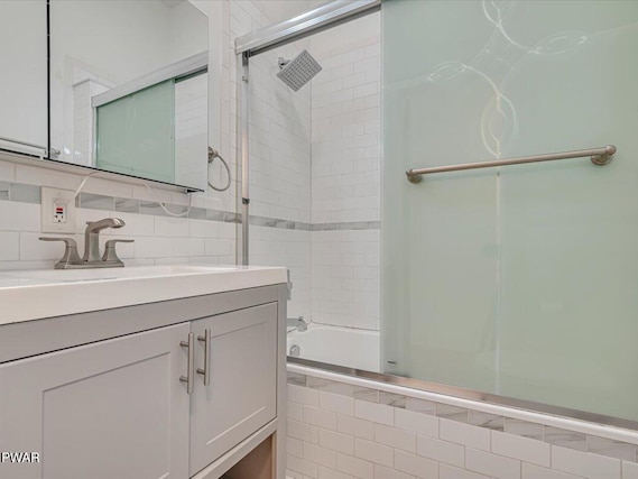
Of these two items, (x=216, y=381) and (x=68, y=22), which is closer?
(x=216, y=381)

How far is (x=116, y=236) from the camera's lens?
4.20ft

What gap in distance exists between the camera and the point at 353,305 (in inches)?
100

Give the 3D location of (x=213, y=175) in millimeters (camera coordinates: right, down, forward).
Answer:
(-513, -311, 1766)

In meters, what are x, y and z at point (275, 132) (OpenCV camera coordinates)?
(-0.28, -0.67, 2.31)

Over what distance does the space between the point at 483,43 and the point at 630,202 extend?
29.6 inches

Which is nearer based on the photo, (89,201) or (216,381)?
(216,381)

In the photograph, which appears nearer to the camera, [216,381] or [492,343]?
[216,381]

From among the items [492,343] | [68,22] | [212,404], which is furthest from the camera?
[492,343]

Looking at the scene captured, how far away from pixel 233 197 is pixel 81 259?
90 cm

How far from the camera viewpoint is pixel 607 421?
1110mm

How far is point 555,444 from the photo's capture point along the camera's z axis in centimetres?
112

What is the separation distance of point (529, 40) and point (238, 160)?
4.50 ft

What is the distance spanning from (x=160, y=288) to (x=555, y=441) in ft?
4.02

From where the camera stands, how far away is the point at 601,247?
119cm

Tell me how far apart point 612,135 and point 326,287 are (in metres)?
1.84

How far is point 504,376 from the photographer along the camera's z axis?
132 centimetres

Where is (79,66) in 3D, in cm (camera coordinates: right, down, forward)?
(-77, -55, 116)

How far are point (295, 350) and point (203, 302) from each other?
1274mm

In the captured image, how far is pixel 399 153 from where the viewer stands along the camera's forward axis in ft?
5.02

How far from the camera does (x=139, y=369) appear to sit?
2.54ft

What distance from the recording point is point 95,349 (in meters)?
0.69

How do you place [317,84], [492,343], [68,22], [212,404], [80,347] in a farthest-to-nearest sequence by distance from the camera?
[317,84] > [492,343] > [68,22] > [212,404] > [80,347]
